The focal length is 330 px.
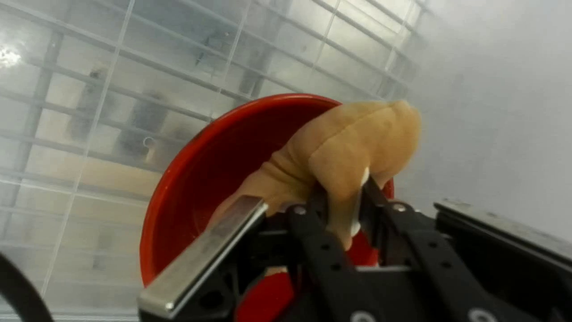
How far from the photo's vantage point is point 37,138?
0.176 meters

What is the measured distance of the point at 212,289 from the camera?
8.7 cm

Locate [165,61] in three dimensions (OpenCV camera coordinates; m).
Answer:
(-0.071, -0.059, 0.190)

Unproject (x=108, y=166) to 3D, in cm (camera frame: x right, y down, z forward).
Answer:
(-10.6, 0.2, 19.4)

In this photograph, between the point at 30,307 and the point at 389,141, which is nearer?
the point at 389,141

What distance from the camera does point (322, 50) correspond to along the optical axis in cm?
22.9

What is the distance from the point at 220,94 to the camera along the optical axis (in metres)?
0.209

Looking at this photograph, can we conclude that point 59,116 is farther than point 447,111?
No

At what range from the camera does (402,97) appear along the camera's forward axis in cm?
27.0

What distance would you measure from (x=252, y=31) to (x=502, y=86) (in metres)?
0.255

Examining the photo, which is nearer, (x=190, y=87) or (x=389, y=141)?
(x=389, y=141)

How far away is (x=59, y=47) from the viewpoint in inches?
6.63

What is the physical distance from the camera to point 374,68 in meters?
0.251

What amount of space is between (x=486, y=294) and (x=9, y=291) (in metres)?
0.241

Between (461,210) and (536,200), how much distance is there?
0.376m

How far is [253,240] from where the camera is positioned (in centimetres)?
10.9

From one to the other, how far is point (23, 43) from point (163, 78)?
0.065 metres

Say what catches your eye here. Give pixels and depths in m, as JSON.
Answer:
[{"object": "red bowl", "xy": [168, 215], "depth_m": 0.167}, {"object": "tan-orange plush toy", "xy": [358, 138], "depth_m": 0.150}]
